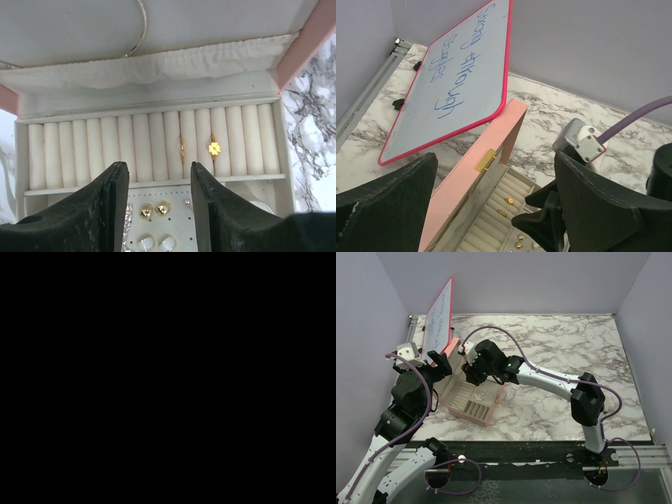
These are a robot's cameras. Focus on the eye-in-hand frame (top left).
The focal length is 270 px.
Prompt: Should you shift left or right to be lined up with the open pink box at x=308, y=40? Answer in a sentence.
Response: To bring the tool in line with the open pink box at x=308, y=40, nudge it right.

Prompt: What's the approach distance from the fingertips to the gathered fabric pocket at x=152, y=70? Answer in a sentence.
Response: In the gripper's forward direction, the gap from the tips to the gathered fabric pocket at x=152, y=70 measures 0.070 meters.

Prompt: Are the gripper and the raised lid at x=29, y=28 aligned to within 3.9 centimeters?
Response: no

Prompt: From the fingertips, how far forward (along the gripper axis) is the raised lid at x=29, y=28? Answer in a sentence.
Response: The gripper's remaining advance to be level with the raised lid at x=29, y=28 is 0.058 meters.

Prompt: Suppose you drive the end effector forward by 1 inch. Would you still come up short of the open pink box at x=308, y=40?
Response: yes

